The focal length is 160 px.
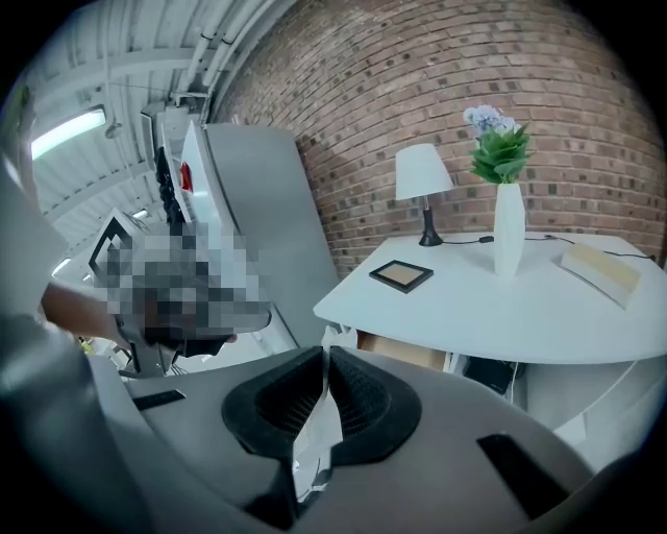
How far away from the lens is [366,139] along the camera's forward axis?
2.083 feet

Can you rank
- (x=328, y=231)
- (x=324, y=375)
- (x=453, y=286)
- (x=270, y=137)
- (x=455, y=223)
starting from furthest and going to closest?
1. (x=328, y=231)
2. (x=270, y=137)
3. (x=455, y=223)
4. (x=453, y=286)
5. (x=324, y=375)

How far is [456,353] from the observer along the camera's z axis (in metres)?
0.197

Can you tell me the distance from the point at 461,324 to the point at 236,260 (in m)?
0.730

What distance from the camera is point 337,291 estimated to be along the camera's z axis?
1.565ft

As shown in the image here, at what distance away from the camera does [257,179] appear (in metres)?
0.636

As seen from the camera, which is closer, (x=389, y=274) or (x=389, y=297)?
(x=389, y=297)

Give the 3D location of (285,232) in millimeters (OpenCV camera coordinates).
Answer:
(-230, -186, 768)

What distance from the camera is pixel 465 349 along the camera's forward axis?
7.43 inches

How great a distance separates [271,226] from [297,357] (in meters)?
0.716

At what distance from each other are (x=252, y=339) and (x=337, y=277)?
0.861 m

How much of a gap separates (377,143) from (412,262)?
1.929 ft

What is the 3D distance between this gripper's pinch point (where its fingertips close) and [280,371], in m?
0.042

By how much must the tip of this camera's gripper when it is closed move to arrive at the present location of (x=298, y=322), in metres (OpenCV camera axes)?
(-0.170, 0.244, 0.729)

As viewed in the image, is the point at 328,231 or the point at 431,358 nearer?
the point at 431,358

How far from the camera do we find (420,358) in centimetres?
40.5

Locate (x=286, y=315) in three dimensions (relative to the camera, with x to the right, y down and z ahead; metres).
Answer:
(-0.227, 0.238, 0.771)

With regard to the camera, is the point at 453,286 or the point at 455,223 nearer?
the point at 453,286

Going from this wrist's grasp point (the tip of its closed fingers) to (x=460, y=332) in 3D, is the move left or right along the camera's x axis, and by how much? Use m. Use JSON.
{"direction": "right", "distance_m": 0.232}

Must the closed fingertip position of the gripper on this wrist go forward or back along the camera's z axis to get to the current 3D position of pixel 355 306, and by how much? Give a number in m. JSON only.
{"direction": "forward", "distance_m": 0.282}

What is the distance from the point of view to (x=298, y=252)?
0.839 meters

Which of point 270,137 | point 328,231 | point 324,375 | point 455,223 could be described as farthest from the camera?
point 328,231

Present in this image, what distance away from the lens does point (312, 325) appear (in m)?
0.916

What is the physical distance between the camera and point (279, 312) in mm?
743

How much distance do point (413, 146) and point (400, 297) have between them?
1.611 ft

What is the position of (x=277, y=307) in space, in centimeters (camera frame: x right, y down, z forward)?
(-25.7, 18.6, 73.4)

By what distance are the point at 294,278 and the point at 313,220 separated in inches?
14.55
